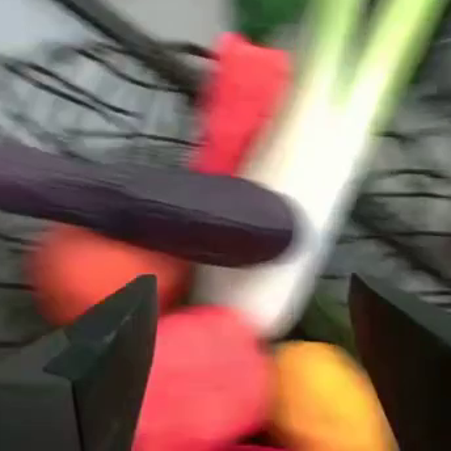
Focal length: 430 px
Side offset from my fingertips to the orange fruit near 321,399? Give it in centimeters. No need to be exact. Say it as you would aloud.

four centimetres right

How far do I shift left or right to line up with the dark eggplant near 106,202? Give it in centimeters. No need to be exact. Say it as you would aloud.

five centimetres left

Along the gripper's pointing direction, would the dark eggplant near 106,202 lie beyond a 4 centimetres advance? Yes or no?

yes

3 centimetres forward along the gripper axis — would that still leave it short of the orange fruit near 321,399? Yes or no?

yes

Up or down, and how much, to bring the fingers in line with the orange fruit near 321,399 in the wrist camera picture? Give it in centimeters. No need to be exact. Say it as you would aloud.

nine centimetres down

